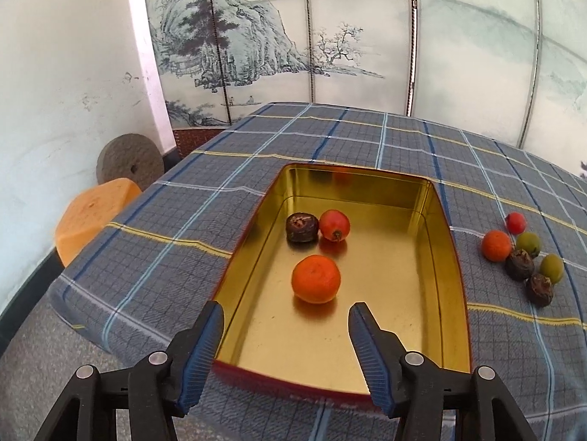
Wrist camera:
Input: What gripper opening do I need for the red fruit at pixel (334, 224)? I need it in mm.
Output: 31 millimetres
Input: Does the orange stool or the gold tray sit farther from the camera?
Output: the orange stool
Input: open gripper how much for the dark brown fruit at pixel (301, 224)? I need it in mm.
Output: 33 millimetres
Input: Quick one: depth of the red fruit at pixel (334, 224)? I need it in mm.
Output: 253 millimetres
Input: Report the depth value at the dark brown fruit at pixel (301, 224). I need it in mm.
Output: 263 millimetres
